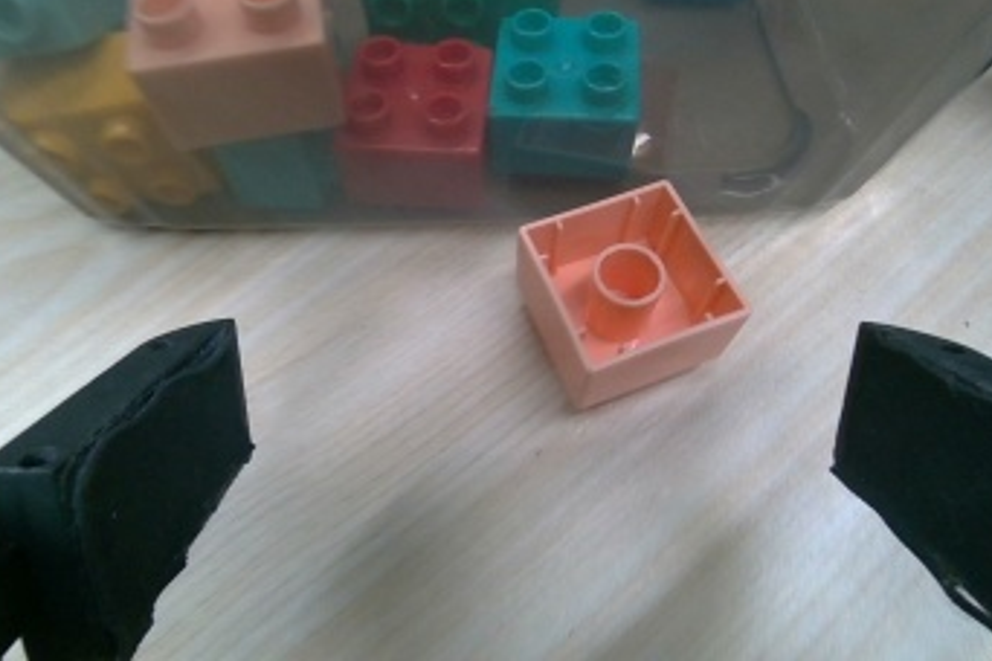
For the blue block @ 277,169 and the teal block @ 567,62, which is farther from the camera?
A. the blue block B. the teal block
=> A
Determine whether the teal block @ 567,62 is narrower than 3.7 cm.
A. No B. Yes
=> B
